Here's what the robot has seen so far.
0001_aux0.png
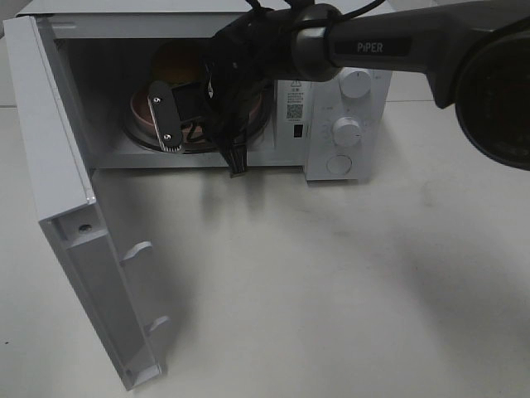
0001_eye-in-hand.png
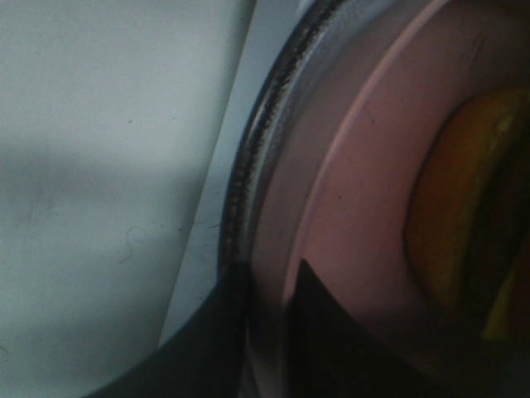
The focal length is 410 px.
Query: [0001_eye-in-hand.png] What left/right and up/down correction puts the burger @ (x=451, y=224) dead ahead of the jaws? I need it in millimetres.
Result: 61 millimeters right, then 11 millimeters up
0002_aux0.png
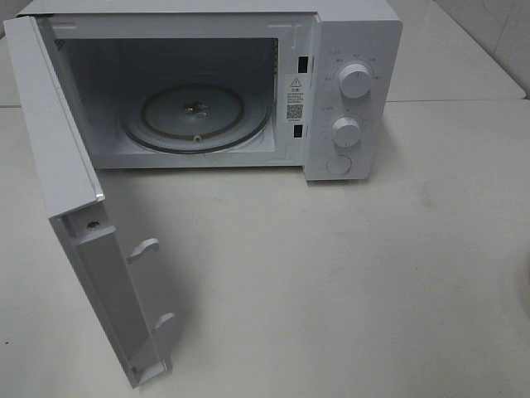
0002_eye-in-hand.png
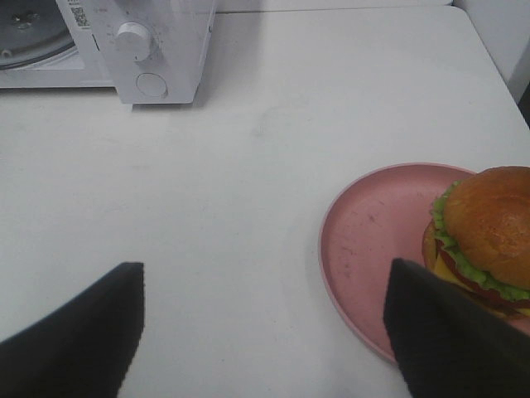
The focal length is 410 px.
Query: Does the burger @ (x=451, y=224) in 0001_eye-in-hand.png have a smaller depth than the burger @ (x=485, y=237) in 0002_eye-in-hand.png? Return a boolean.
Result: True
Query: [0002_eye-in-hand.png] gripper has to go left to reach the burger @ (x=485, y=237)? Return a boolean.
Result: False
